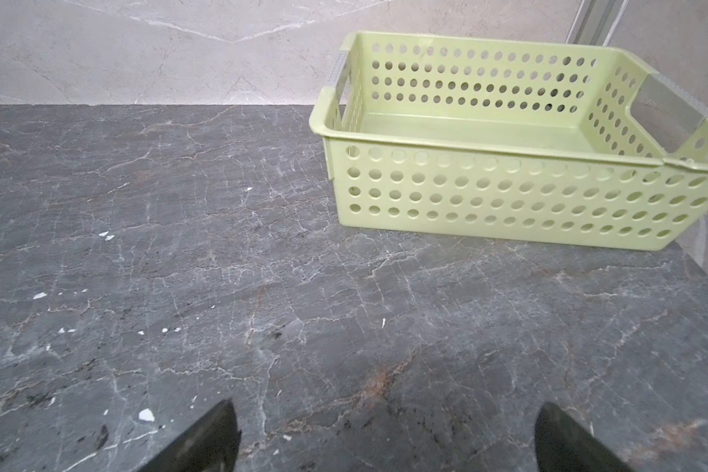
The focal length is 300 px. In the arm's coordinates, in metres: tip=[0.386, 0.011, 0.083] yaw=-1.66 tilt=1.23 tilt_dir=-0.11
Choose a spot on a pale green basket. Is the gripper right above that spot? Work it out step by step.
Pale green basket: pixel (462, 110)
Where the gripper would land: (378, 464)
Offset right in the picture ≈ 0.098 m
Offset up in the picture ≈ 0.333 m
Picture right, in the arm's axes = (cos(yaw), sin(yaw)) = (cos(-1.66), sin(-1.66)) = (-0.089, -0.996)
Picture up, in the arm's axes = (-sin(yaw), cos(yaw)) = (0.996, -0.089)
Move = offset right * picture right + offset up * picture up = 0.098 * (-0.089, -0.996) + 0.333 * (0.996, -0.089) = (0.323, -0.127) m
New position = tip + move = (0.386, 0.011) + (0.323, -0.127) = (0.709, -0.116) m
Distance to move = sqrt(0.323^2 + (-0.127)^2) = 0.347 m
Lined up (within 0.02 m)? 0.347 >= 0.02, so no
